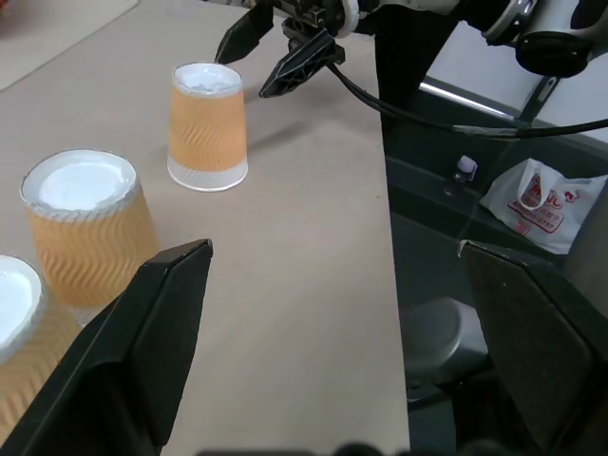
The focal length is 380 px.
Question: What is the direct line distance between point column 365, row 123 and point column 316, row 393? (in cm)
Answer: 31.0

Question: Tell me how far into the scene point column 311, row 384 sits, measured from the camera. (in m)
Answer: 0.208

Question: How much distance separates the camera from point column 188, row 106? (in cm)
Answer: 27.4

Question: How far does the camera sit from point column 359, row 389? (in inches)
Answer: 8.3

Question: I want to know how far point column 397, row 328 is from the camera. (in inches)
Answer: 9.7

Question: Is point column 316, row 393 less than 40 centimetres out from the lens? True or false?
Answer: true

